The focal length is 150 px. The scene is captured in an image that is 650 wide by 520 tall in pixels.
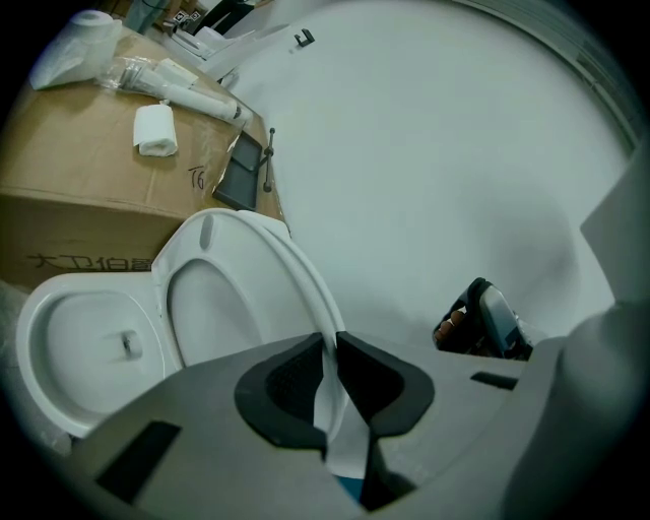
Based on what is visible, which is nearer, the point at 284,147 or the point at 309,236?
the point at 309,236

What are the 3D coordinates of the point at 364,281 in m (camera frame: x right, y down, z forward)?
(0.084, 0.050, 0.339)

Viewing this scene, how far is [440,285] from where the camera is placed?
27.3 centimetres

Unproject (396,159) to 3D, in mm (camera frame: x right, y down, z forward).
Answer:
(172, -247, 321)

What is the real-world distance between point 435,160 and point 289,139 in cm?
46.3

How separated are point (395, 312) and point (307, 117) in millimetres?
676

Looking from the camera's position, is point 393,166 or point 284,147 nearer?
point 393,166

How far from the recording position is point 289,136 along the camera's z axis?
45.4 centimetres

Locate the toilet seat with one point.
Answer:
(288, 267)

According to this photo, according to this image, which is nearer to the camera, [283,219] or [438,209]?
[438,209]

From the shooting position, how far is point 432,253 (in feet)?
0.936

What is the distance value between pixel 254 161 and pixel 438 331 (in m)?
0.554

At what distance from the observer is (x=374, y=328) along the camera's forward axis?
32.0 centimetres

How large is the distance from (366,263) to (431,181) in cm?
24.6

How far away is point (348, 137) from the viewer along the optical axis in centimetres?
37.2

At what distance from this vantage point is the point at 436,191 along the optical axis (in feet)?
0.934

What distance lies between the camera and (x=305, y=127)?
432mm

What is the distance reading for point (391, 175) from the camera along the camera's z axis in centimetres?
32.6
